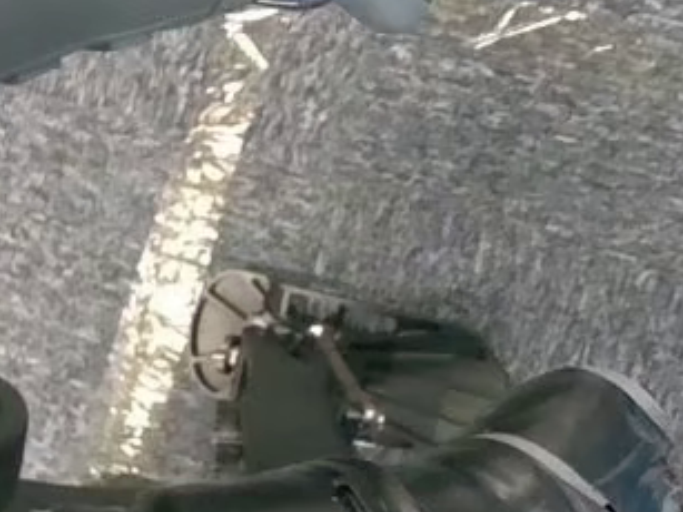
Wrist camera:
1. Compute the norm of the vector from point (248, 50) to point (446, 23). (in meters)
0.048 m.
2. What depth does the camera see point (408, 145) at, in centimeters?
23.0 cm.
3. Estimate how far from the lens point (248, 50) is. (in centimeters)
23.5 cm.
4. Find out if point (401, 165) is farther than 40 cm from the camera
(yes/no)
No.
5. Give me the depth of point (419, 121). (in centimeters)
22.8 cm.
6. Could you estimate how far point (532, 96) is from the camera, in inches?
8.7 in.
